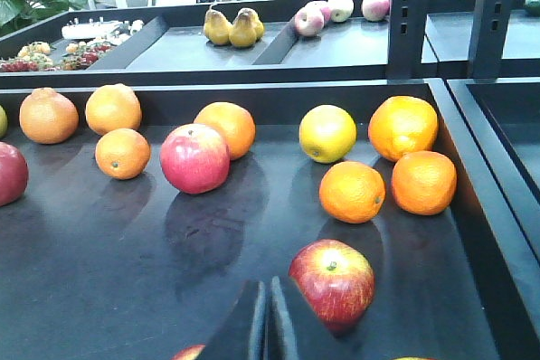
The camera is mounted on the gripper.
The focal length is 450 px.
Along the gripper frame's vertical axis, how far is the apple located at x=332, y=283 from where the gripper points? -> 0.122 metres down
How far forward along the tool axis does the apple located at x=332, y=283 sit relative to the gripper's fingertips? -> 0.204 metres
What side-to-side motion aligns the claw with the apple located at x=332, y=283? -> 0.055 metres to the right
